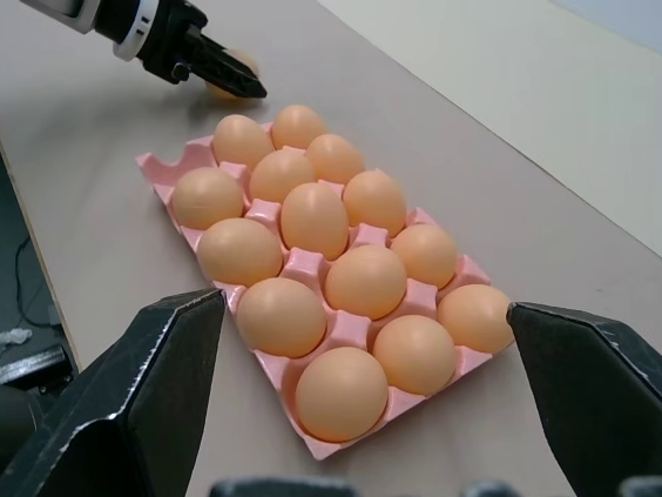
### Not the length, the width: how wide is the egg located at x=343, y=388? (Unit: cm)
4.3

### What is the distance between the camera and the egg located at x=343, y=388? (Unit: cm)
19.8

